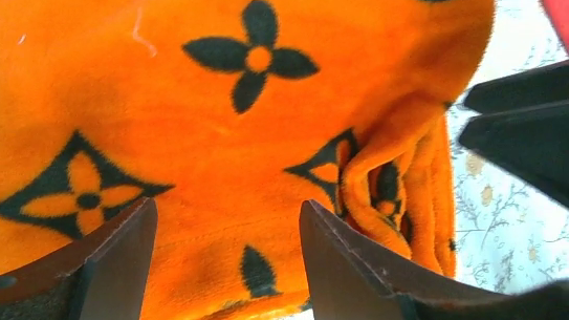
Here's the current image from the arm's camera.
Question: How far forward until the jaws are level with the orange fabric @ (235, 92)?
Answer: about 6.9 centimeters

